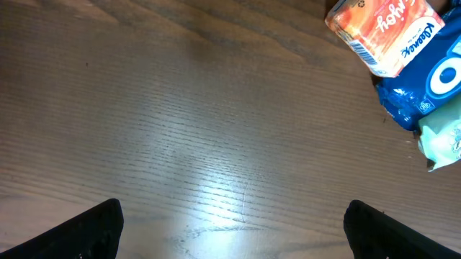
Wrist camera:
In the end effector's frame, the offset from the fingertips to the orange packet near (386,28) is 4.7 inches to the right, 2.5 inches up and 4.8 inches forward.
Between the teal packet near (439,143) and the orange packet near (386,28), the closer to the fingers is the orange packet.
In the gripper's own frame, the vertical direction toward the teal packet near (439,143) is down.
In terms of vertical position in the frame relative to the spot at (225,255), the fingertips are further up.
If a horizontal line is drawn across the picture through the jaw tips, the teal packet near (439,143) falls above it.
